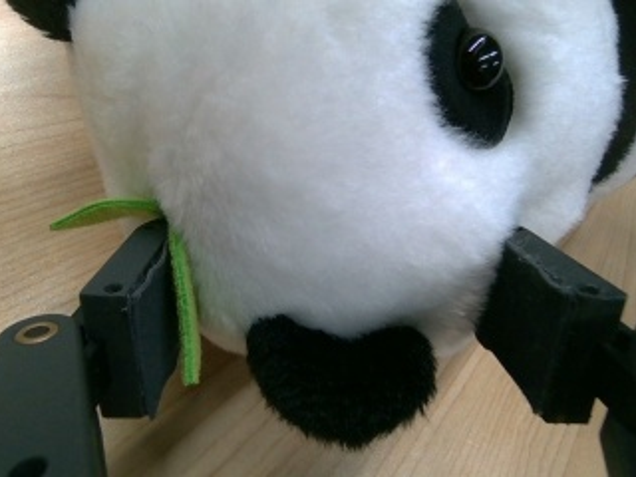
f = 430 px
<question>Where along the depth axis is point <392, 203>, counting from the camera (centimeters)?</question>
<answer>Approx. 8.0 centimeters</answer>
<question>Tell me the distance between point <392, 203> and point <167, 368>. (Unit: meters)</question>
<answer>Approx. 0.053 meters</answer>
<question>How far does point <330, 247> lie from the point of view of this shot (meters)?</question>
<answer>Approx. 0.080 meters</answer>
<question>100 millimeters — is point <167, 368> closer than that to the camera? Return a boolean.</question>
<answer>True</answer>
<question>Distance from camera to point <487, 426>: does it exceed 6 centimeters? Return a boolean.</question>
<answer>True</answer>
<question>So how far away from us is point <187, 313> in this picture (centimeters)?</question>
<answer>Approx. 7.8 centimeters</answer>
